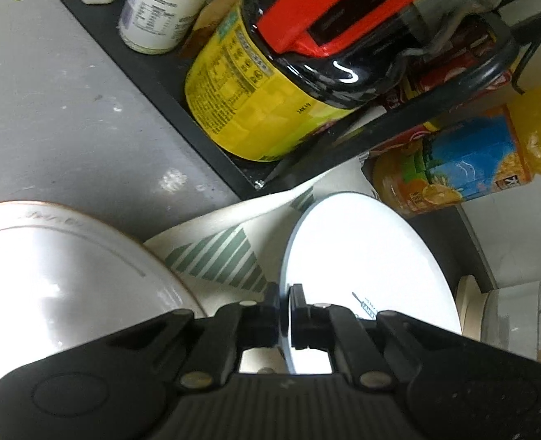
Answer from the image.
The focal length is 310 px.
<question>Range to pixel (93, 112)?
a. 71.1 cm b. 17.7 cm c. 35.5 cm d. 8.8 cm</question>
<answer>b</answer>
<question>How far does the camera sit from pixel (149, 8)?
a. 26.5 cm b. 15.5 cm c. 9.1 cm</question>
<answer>b</answer>
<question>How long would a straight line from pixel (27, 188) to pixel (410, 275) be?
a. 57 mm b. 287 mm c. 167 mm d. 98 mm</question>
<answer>b</answer>
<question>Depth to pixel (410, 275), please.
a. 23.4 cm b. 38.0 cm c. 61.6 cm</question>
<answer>a</answer>
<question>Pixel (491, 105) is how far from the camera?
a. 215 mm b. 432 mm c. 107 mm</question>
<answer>a</answer>
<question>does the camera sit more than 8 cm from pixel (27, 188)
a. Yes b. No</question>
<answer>a</answer>
